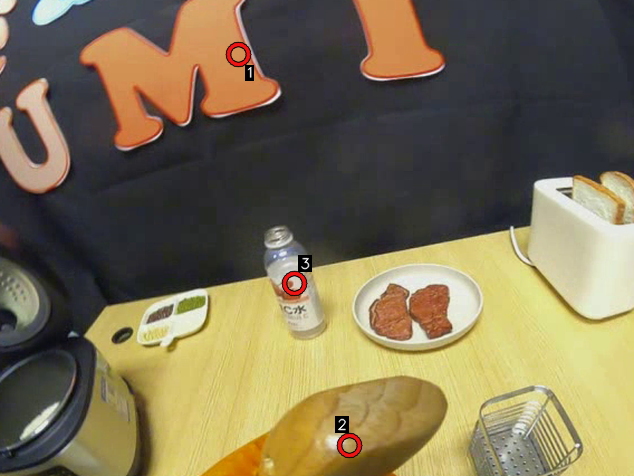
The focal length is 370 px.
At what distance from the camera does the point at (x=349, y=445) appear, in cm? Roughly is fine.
approx. 7 centimetres
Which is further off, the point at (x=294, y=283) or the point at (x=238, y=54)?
the point at (x=238, y=54)
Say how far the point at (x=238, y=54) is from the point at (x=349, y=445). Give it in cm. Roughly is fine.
approx. 69 centimetres
